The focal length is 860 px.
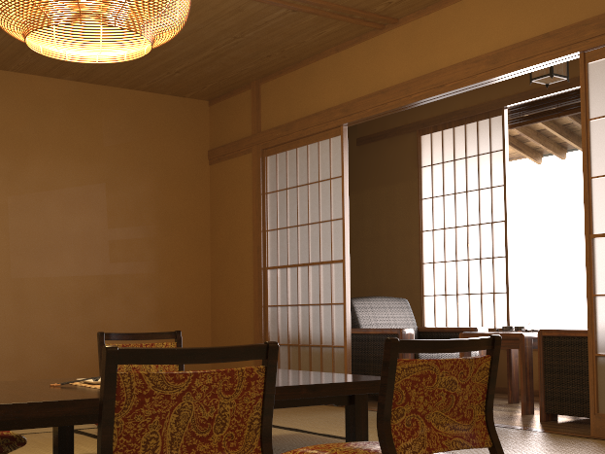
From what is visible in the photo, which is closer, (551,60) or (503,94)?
(551,60)

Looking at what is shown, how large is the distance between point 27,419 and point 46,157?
420 centimetres

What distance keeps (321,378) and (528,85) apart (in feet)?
13.5

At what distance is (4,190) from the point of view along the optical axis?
251 inches

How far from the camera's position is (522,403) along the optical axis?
5333mm

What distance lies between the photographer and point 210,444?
2.17 metres

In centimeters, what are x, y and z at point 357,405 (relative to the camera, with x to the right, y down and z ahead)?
(23, 73, 350)

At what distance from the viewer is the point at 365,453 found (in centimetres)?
281

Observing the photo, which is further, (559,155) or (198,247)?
(559,155)

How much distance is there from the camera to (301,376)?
3.66 m

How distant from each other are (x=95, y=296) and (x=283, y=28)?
258cm

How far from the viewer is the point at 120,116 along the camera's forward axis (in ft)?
23.0

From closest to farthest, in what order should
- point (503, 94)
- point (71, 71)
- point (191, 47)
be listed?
point (191, 47), point (71, 71), point (503, 94)

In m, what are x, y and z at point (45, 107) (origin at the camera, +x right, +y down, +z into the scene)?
(-2.00, -0.93, 6.63)

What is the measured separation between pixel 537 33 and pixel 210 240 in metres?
3.55

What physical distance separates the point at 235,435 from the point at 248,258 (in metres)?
4.70

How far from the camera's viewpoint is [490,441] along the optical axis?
2.78 meters

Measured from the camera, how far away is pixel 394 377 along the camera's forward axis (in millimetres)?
2554

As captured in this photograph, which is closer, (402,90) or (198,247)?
(402,90)

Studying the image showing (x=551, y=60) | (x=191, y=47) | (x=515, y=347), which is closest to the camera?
(x=551, y=60)

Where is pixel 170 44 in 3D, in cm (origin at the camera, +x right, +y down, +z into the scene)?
(-91, -126, 597)

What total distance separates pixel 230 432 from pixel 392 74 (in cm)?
382

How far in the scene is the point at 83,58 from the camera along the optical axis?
11.8 feet
